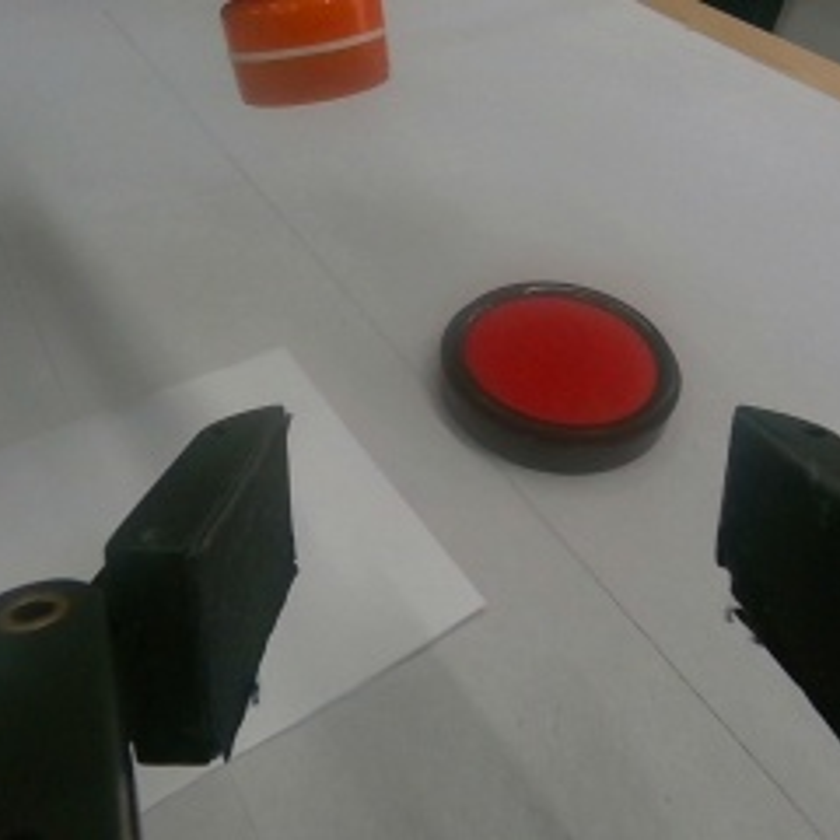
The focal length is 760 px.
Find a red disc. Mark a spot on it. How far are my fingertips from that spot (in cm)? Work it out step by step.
Where the fingertips would meet: at (499, 463), depth ≈ 11.2 cm
Red disc: at (558, 358), depth ≈ 21.9 cm
Forward = object depth - fingertip depth = 21.9 - 11.2 = 10.7 cm
Right of the fingertips ≈ 2.5 cm
Down from the fingertips ≈ -2.4 cm
Total distance = sqrt(forward^2 + right^2 + down^2) = sqrt(10.7^2 + 2.5^2 + (-2.4)^2) = 11.2 cm
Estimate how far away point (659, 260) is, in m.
0.28
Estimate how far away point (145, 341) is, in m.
0.23
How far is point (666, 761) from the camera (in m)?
0.15
